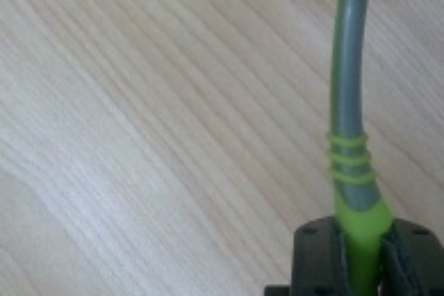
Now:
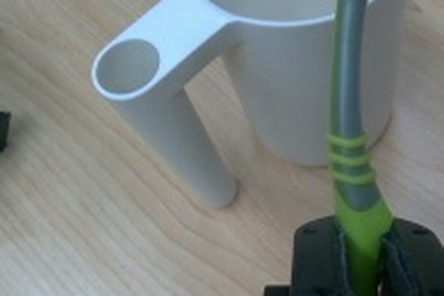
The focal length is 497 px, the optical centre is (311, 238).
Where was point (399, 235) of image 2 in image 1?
on the gripper
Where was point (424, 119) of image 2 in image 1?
out of view
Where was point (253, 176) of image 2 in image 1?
out of view
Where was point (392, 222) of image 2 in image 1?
on the gripper
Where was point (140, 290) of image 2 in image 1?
out of view
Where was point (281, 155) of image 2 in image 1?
out of view
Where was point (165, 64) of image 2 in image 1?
out of view
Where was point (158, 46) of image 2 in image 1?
out of view
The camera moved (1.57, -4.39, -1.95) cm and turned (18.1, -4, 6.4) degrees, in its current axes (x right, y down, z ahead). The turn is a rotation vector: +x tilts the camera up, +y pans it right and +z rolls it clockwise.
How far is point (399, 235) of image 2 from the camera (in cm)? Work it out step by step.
Match in image 1: it moves with the camera, so can't triangulate
Depth by eye ≈ 9.9 cm
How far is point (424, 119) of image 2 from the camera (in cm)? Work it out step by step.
Match in image 1: out of view, so can't triangulate
Depth by eye ≈ 24.0 cm
